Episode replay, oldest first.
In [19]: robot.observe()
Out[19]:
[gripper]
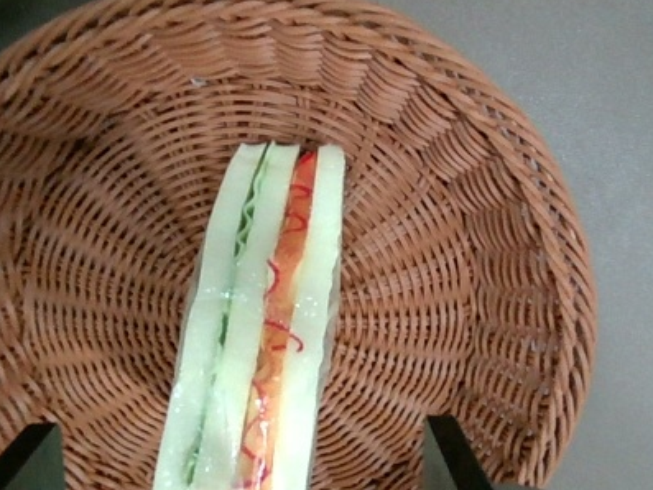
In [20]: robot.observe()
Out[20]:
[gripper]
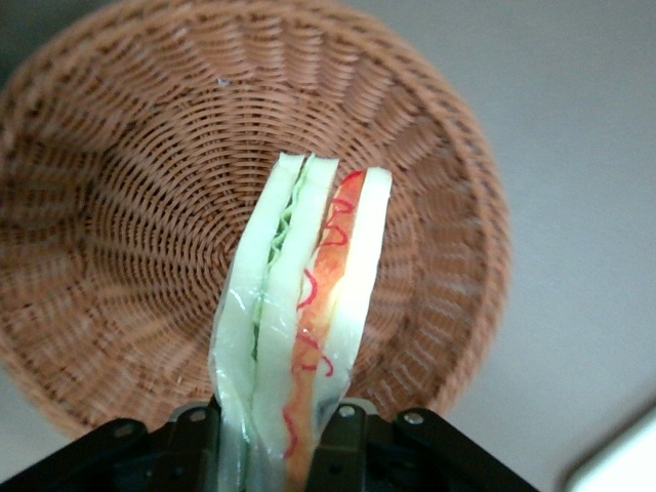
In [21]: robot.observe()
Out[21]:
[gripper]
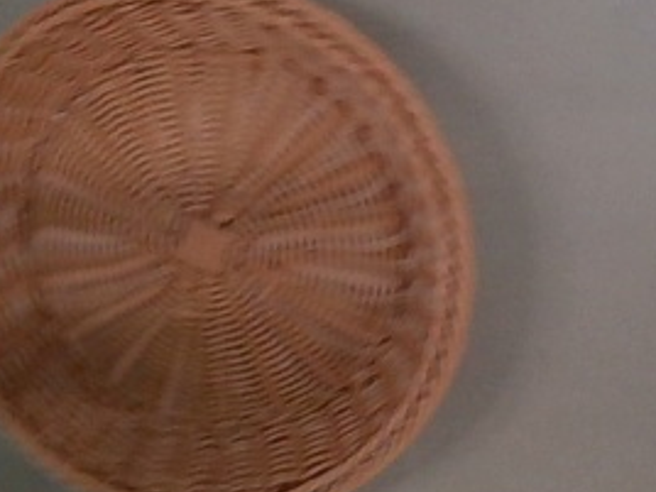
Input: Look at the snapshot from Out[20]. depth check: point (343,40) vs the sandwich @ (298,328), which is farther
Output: point (343,40)
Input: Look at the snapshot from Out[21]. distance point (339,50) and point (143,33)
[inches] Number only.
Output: 4.4
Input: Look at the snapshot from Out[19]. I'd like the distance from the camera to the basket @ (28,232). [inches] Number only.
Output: 11.5
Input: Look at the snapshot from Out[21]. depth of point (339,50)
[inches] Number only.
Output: 17.7
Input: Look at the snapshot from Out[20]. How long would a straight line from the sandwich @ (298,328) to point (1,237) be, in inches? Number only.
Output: 7.5
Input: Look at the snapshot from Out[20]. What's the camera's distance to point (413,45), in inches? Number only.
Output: 9.5
